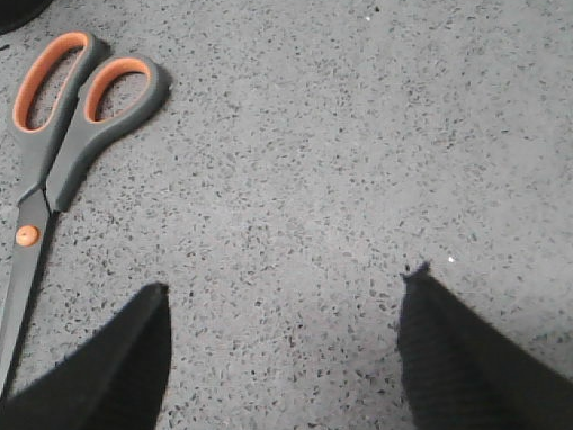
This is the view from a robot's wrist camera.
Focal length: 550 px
| gripper tip distance to the scissors | 20.2 cm |
